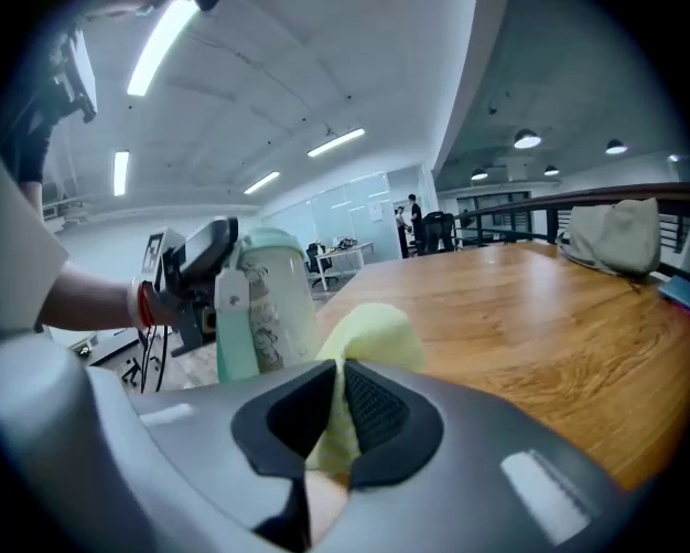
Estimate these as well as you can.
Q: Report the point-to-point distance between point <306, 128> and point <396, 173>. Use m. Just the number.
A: 2.46
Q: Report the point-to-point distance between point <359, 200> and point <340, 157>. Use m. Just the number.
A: 1.33
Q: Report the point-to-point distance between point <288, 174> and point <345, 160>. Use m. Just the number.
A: 1.85
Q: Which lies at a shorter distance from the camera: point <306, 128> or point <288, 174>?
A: point <306, 128>
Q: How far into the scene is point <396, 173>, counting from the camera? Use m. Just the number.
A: 3.90
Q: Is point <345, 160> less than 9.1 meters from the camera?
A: Yes.
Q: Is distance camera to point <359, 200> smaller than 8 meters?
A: Yes.
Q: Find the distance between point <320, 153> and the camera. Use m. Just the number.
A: 3.92
